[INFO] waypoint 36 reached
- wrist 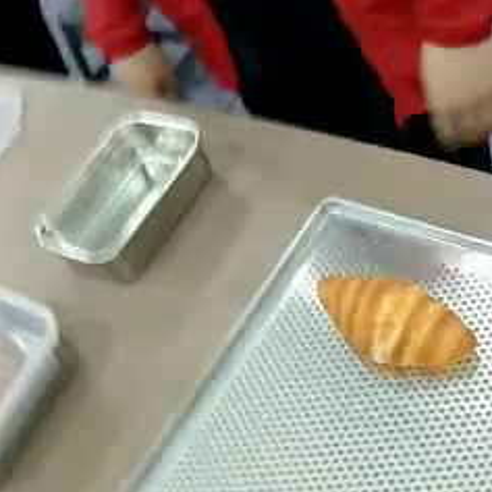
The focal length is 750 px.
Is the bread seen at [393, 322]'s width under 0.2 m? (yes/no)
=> yes
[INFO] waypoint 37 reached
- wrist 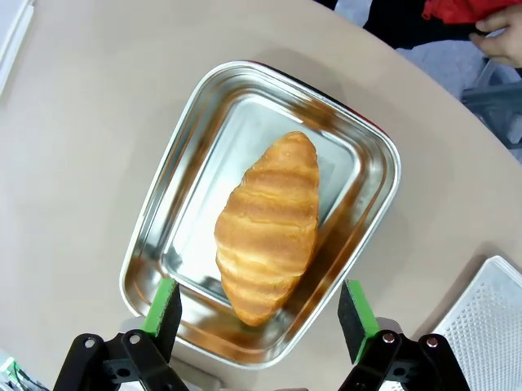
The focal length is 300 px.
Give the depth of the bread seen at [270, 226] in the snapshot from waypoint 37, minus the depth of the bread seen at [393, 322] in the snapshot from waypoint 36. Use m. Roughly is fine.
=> -0.41 m
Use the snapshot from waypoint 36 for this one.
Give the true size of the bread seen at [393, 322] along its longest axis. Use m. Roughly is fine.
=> 0.12 m
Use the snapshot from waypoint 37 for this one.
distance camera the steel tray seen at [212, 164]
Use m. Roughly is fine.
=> 0.21 m
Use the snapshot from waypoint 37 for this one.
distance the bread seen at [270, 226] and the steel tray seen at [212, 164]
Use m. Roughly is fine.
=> 0.07 m
